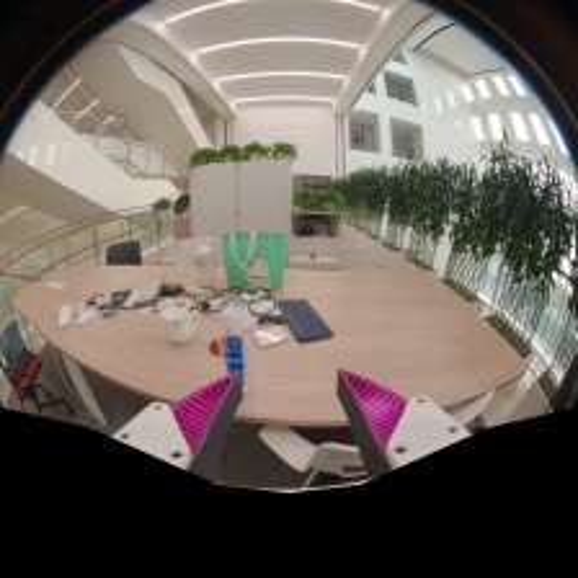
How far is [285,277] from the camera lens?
1233mm

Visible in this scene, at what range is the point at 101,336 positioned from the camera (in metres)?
0.603

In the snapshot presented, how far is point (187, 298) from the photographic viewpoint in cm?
95.0

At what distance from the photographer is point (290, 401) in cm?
46.9

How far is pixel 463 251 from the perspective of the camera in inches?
76.43

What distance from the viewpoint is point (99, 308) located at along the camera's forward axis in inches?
31.01

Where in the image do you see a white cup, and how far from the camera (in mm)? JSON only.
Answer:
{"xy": [176, 323], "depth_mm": 601}

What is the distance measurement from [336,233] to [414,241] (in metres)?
1.249

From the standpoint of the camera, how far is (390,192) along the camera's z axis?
10.720 feet

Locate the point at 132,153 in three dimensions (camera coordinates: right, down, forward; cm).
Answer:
(-382.9, -326.2, 363.8)

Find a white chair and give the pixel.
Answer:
[290, 450]

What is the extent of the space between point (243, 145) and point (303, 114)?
195.14 inches

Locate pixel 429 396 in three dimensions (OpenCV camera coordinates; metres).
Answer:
(0.354, 0.276, 0.440)

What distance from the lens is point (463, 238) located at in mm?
1898

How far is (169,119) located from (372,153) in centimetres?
579.8

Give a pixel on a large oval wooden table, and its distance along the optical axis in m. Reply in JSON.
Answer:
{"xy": [362, 362], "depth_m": 0.593}

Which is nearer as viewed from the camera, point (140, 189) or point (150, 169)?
point (140, 189)

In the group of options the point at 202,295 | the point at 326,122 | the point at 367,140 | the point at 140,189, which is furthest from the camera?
the point at 326,122

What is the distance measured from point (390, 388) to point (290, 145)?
3.279 metres

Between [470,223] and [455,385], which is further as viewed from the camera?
[470,223]
